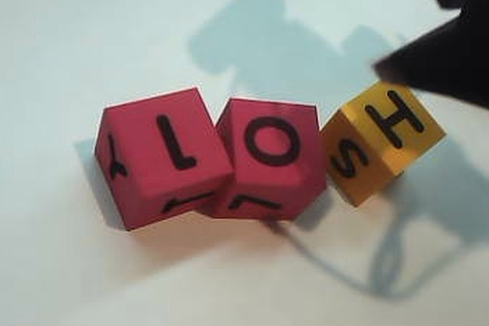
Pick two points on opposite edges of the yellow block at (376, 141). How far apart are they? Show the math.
True span ≈ 4.6 cm
Opposite edges: (345, 104), (401, 171)
Span in pixels = √((401 − 345)² + (171 − 104)²) = 87 px
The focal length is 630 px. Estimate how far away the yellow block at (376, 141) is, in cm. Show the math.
Distance from the camera = focal length × true span ÷ span in pixels = 630 × 4.6 ÷ 87 = 33.3 cm
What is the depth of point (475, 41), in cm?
26.7
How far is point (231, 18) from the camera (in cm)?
41.5
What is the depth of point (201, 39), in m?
0.402
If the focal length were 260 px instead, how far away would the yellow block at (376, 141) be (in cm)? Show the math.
Distance from the camera = focal length × true span ÷ span in pixels = 260 × 4.6 ÷ 87 = 13.7 cm
